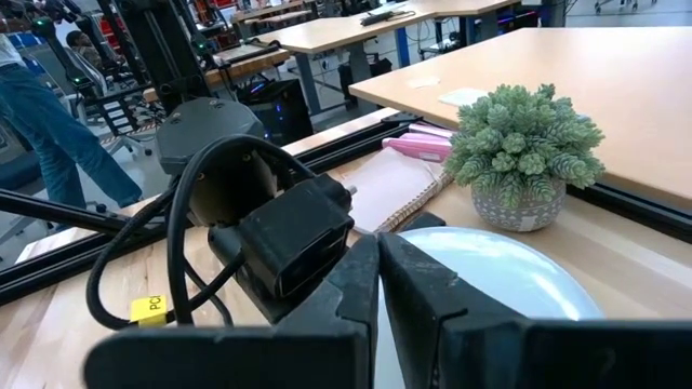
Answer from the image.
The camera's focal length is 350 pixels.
The range from the camera to the spot at (536,38) is 1.110 metres.
The spot at (362,304) lies at roughly 0.065 metres from the camera.
The spot at (451,219) and the spot at (446,309) are 0.378 metres apart.
The distance between the lens and the spot at (597,254) is 0.334 metres.
The camera sees the spot at (446,309) at a depth of 0.063 metres.
The estimated depth of the spot at (451,219) from the camera is 0.425 metres.
The spot at (589,188) appears at a camera distance of 0.398 metres.
